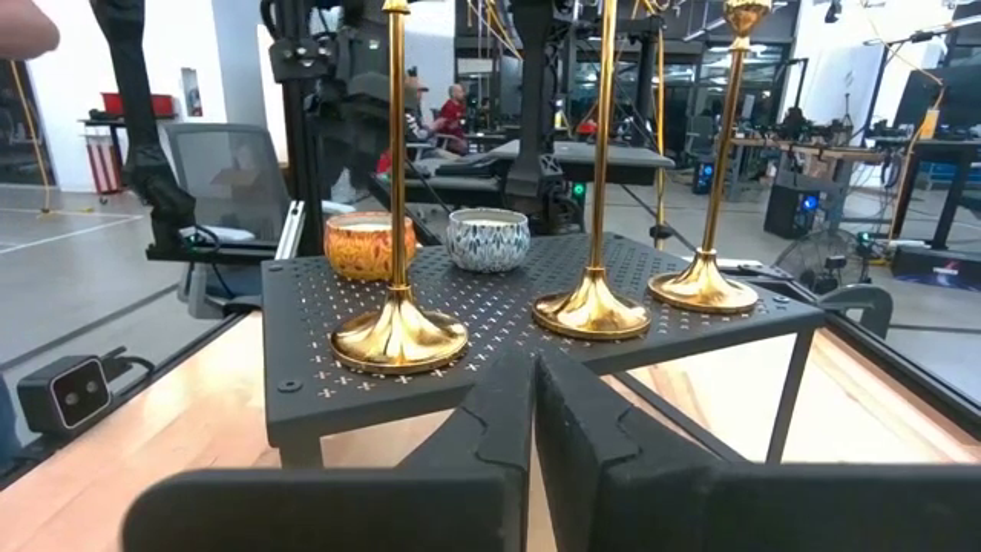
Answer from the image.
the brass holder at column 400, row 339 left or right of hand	Left
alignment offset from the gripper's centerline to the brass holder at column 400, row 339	Left by 5.0 centimetres, down by 4.9 centimetres
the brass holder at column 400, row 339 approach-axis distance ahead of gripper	10.7 centimetres
